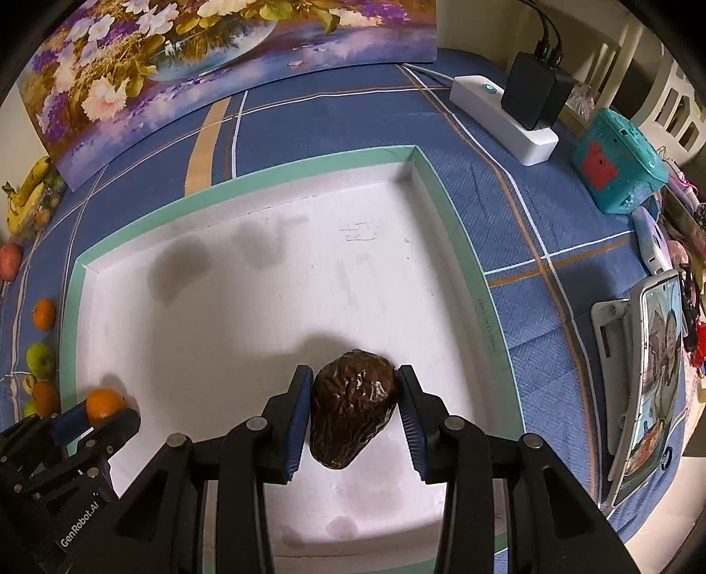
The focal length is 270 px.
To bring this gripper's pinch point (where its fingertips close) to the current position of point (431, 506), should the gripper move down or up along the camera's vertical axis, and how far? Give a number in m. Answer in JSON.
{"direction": "down", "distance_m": 0.071}

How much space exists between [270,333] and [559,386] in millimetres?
176

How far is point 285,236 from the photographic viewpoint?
16.2cm

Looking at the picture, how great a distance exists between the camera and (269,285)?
15.2 centimetres

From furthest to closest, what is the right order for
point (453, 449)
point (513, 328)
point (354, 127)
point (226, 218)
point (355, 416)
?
point (354, 127) > point (226, 218) > point (513, 328) > point (355, 416) > point (453, 449)

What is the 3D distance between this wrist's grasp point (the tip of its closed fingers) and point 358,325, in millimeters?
28

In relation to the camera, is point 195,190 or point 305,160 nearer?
point 305,160

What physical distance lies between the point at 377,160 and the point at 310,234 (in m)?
0.06

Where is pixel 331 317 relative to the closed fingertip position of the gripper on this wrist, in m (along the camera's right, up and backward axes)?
(-0.012, 0.029, -0.015)

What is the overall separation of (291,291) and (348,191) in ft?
0.25

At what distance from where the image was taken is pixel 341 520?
0.11 metres

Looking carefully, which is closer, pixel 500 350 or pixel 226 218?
pixel 500 350

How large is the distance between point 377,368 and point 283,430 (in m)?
0.04

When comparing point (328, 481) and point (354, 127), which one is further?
point (354, 127)

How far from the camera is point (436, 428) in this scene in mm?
73

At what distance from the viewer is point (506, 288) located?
146mm

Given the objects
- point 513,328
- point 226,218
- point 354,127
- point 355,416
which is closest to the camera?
point 355,416

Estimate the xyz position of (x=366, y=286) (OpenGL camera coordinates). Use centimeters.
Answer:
(0.8, 0.9, -14.9)

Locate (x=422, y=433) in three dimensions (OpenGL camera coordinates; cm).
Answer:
(2.1, -3.9, -7.3)

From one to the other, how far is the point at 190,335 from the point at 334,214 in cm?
11.8

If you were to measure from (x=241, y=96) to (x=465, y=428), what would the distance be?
36.6 cm

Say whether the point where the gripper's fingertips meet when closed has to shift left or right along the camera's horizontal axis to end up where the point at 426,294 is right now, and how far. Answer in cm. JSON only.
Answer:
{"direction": "right", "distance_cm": 4.0}

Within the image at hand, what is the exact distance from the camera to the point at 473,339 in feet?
0.43

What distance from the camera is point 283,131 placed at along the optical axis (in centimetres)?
19.4

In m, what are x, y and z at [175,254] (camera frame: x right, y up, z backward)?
(-0.128, 0.035, -0.164)

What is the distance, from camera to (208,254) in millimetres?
162

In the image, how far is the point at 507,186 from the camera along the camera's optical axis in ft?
0.54
